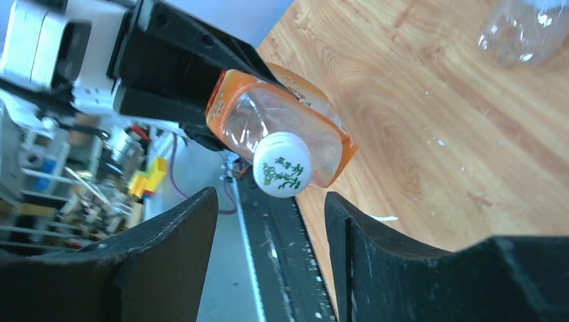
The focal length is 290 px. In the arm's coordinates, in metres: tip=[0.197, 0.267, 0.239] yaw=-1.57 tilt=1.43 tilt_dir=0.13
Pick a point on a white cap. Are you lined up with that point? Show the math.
White cap: pixel (281, 159)
Spot straight below the gripper: (430, 253)
Offset right in the picture ≈ 0.016 m, after correcting for the viewing angle (in raw pixels, the point is left of the landing spot)
Offset up in the picture ≈ 0.011 m
Picture right, in the arm's axes = (cos(yaw), sin(yaw)) = (cos(-1.57), sin(-1.57)) = (0.001, -1.000)
Picture up, in the arm's axes = (-sin(yaw), cos(yaw)) = (1.000, 0.001)
Move = offset right × picture right + offset up × picture up = 0.016 × (0.001, -1.000) + 0.011 × (1.000, 0.001) = (0.011, -0.016) m
Goal = tip + move = (0.197, 0.267) + (0.011, -0.016) = (0.208, 0.251) m
Distance to move = √(0.011² + (-0.016)²) = 0.019 m
Lined up (within 0.02 m)? 0.019 < 0.02, so yes
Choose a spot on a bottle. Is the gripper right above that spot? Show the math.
Bottle: pixel (299, 149)
Spot straight below the gripper: (430, 253)
Offset right in the picture ≈ 0.024 m, after correcting for the viewing angle (in raw pixels, the point is left of the landing spot)
Offset up in the picture ≈ 0.015 m
Picture right, in the arm's axes = (cos(yaw), sin(yaw)) = (cos(-1.57), sin(-1.57)) = (0.001, -1.000)
Picture up, in the arm's axes = (-sin(yaw), cos(yaw)) = (1.000, 0.001)
Move = offset right × picture right + offset up × picture up = 0.024 × (0.001, -1.000) + 0.015 × (1.000, 0.001) = (0.015, -0.024) m
Goal = tip + move = (0.197, 0.267) + (0.015, -0.024) = (0.212, 0.243) m
Distance to move = √(0.015² + (-0.024)²) = 0.028 m
Lined up (within 0.02 m)? 0.028 ≥ 0.02, so no
